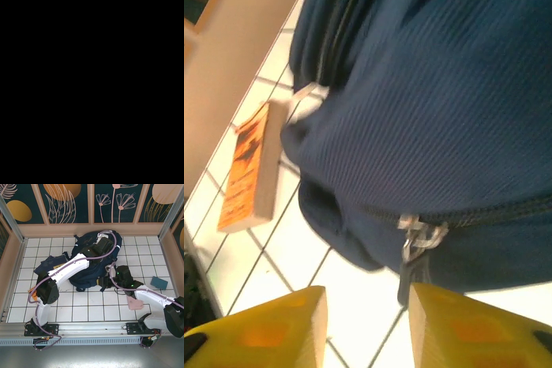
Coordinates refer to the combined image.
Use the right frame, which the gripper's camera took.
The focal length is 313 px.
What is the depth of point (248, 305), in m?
0.359
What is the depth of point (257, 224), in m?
0.400
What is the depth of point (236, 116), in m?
0.585
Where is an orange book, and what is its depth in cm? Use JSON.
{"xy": [247, 175], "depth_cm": 41.9}
